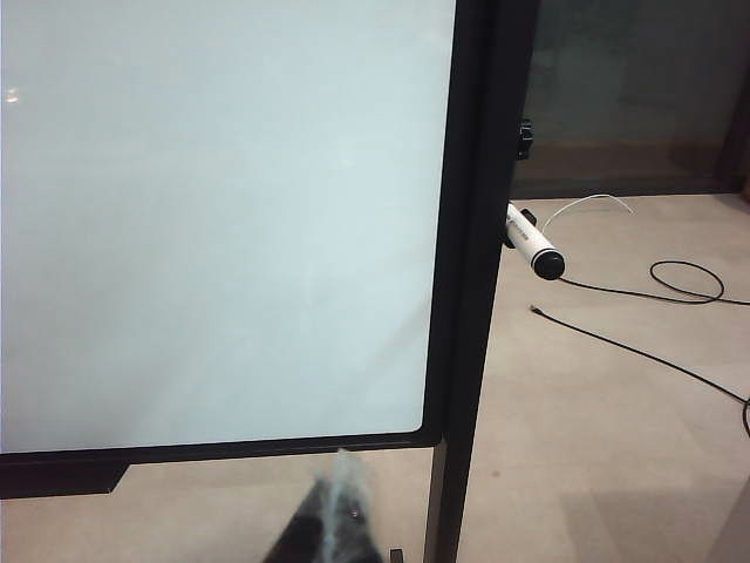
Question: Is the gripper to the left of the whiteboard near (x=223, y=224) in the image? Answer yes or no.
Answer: No.

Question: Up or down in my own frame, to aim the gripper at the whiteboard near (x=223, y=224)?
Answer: Down.

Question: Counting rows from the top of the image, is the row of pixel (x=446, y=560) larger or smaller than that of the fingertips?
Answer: Larger.

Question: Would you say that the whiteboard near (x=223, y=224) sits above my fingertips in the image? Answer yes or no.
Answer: Yes.

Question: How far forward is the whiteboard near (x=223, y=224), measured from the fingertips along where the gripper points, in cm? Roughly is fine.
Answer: 21 cm.

